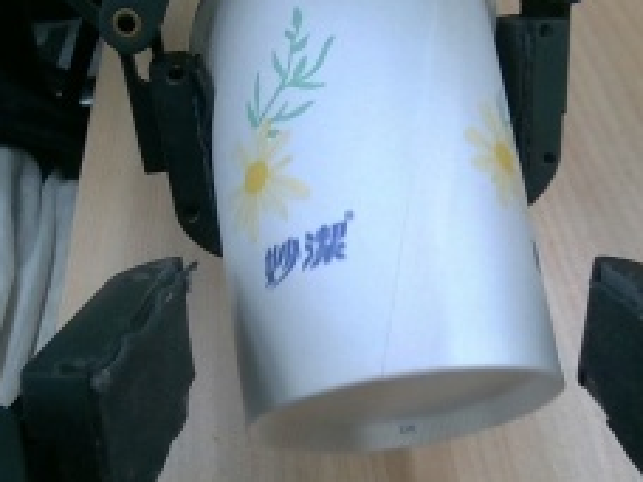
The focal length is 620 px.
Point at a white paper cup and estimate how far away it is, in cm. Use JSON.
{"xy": [393, 336], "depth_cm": 8.7}
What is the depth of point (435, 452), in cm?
18.6
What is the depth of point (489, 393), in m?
0.091
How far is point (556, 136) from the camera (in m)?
0.134
